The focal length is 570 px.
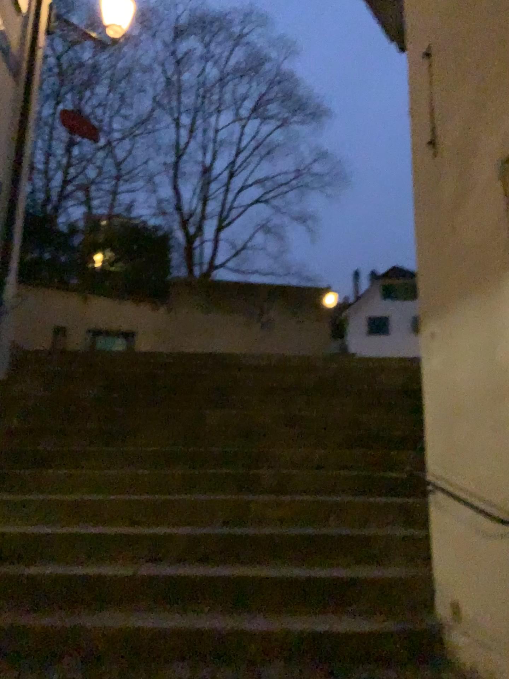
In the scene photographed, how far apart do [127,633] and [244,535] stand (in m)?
1.06

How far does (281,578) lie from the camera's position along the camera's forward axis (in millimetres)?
3312

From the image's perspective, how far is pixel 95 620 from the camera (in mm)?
2881

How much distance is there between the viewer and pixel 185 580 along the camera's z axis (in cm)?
323

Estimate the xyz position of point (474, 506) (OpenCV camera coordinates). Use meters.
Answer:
(0.98, 0.77, 2.53)

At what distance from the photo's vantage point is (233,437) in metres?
4.98

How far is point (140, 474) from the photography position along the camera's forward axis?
431 centimetres

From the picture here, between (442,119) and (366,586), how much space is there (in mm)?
2627

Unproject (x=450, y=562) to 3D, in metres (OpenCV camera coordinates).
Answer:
(0.94, 1.09, 2.71)

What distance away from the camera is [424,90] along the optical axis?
333 centimetres

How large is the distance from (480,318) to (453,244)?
45 centimetres

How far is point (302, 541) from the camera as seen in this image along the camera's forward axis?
12.0ft

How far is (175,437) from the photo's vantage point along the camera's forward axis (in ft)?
16.2

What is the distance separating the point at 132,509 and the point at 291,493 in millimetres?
1131

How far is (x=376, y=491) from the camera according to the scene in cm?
421

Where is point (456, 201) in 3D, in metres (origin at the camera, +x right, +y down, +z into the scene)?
(1.01, -0.65, 2.84)

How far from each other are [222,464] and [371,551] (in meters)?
1.41

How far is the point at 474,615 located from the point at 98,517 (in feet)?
7.77
